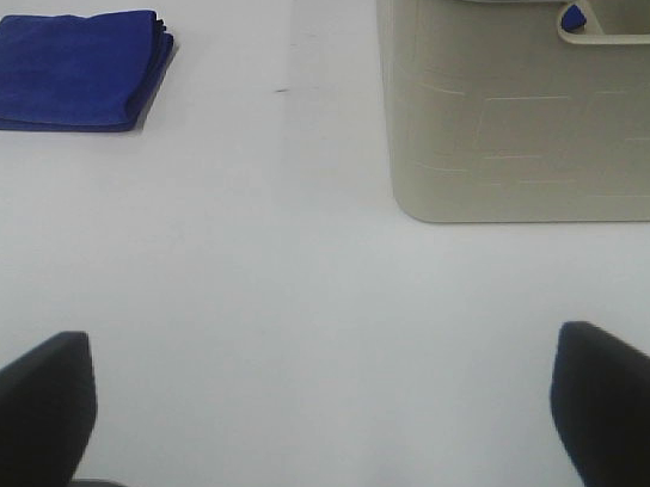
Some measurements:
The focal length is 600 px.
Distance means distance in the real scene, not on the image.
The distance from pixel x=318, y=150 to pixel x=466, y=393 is 0.233 meters.
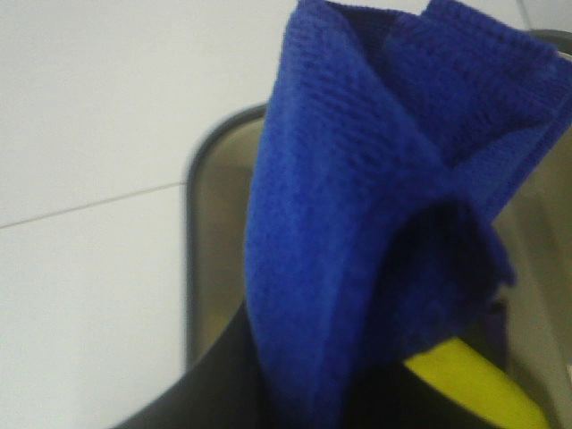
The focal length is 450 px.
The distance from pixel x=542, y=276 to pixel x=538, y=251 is 0.021 meters.
